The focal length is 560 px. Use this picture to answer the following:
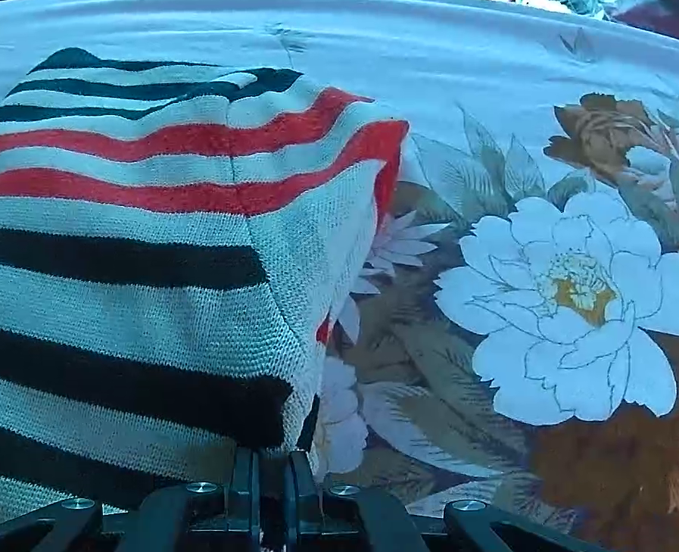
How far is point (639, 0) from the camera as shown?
0.776 metres

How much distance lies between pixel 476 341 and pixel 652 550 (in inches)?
4.20

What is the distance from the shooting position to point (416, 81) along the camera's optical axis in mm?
364

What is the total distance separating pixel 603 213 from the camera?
0.914 feet

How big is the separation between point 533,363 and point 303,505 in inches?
5.66

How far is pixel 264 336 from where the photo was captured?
167 millimetres

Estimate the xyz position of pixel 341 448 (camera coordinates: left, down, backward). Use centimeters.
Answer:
(-0.1, 5.8, -18.7)

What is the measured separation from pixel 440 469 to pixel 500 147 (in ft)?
0.665

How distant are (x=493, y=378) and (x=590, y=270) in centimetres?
8.5

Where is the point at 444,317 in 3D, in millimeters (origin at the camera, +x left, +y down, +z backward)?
(-43, 16, -227)

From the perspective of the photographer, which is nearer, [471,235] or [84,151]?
[84,151]

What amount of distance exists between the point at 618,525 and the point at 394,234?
0.160 m

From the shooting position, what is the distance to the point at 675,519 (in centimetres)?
16.5

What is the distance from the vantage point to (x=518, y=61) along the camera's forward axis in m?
0.393

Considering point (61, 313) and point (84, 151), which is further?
point (84, 151)

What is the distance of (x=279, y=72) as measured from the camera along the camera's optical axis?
287 mm

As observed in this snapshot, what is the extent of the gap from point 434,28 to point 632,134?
0.184 metres

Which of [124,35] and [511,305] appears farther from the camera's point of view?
[124,35]

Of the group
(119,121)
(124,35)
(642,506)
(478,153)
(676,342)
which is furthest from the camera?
(124,35)

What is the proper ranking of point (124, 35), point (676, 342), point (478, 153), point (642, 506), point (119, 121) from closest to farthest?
point (642, 506)
point (676, 342)
point (119, 121)
point (478, 153)
point (124, 35)

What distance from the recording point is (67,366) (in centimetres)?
16.4

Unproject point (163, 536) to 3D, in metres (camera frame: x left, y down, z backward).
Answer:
(0.024, 0.037, -0.071)

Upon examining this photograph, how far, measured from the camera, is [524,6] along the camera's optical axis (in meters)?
0.472
